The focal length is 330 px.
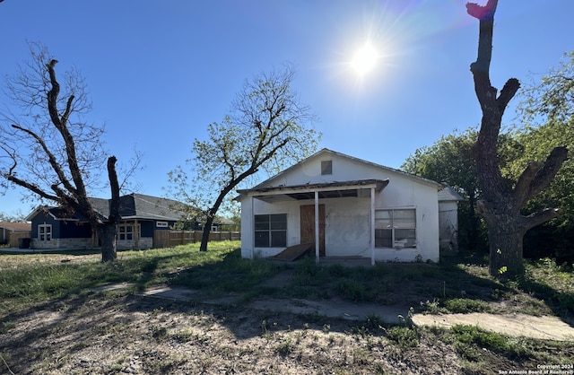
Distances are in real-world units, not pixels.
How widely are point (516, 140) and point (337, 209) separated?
38.9 ft

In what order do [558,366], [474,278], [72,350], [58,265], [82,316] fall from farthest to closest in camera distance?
[58,265], [474,278], [82,316], [72,350], [558,366]

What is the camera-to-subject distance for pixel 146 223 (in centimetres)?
2667

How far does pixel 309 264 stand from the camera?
32.2 feet

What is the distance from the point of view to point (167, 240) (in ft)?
86.3

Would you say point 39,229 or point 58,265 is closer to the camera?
point 58,265

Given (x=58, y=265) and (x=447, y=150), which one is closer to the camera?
(x=58, y=265)

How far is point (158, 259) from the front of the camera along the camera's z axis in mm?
13766

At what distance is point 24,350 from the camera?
15.5 feet

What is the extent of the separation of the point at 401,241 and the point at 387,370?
355 inches

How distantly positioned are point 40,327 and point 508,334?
7.40m

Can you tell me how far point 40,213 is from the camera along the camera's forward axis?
89.2 ft

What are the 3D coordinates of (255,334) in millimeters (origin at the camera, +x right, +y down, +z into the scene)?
(-475, 2188, 4855)

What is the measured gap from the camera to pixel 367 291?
7043 millimetres

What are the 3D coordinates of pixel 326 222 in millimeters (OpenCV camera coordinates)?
(1635, 1452, 13336)

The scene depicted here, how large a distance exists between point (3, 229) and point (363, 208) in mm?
41574

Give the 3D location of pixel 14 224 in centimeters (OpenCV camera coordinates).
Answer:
(-3356, 459, 4012)

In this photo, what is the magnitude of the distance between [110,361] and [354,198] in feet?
33.9

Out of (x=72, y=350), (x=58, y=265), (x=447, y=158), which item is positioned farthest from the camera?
(x=447, y=158)

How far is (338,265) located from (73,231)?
26.1 metres

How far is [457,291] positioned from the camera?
7.27 meters

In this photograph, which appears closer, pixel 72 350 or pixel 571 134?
pixel 72 350

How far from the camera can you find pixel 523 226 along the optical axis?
9164 mm
